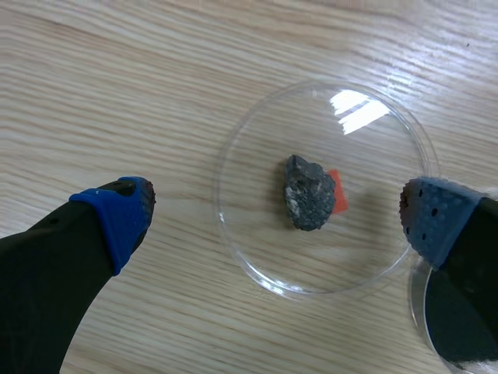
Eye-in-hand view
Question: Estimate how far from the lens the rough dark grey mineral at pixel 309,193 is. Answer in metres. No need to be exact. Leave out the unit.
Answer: 0.12

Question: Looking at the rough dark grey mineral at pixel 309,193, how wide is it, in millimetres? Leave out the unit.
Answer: 19

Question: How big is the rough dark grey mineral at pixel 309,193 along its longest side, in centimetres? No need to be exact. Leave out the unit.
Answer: 3

